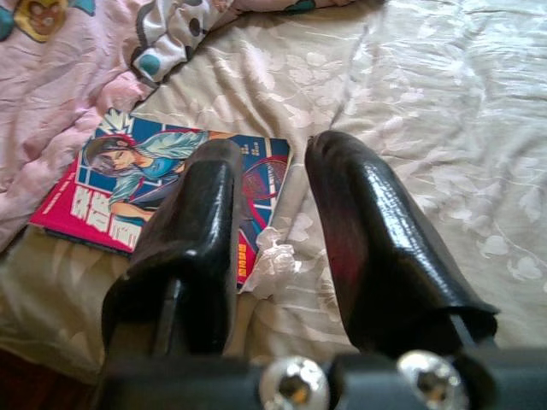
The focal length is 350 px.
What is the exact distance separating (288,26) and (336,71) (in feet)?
0.423

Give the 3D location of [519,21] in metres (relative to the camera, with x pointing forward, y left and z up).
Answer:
(0.542, -0.389, 0.286)

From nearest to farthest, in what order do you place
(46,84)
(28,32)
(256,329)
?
(256,329)
(46,84)
(28,32)

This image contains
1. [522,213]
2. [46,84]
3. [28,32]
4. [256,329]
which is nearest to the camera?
[256,329]

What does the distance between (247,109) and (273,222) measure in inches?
6.70

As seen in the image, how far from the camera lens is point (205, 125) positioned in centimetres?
40.8

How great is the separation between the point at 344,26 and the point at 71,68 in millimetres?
392

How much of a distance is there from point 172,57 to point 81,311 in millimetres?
326

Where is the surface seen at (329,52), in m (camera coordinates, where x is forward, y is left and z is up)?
(0.493, -0.081, 0.216)

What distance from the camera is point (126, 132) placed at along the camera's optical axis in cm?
38.0

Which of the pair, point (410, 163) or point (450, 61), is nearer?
point (410, 163)

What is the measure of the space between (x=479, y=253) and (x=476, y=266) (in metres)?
0.014

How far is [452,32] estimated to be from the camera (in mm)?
526

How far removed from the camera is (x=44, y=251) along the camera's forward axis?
31.8 cm

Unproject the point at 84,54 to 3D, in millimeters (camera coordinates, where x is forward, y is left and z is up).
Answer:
(408, 227, 177)

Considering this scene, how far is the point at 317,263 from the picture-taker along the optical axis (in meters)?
0.312

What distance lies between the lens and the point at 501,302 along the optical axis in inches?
11.34

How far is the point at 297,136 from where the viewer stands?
38.9 cm

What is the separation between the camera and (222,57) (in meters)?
0.481

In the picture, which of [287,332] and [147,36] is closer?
[287,332]

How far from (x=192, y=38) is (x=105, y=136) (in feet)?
0.634

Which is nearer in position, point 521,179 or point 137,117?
point 521,179

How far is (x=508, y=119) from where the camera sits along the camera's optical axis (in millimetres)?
417
